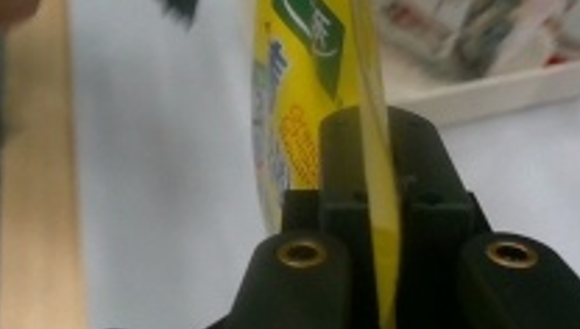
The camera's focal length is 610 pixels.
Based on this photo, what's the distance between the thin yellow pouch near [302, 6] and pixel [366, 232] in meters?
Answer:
0.054
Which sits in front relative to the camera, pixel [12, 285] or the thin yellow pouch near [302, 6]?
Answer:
thin yellow pouch near [302, 6]
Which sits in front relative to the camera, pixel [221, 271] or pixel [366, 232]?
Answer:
pixel [366, 232]
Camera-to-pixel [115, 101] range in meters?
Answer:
0.391
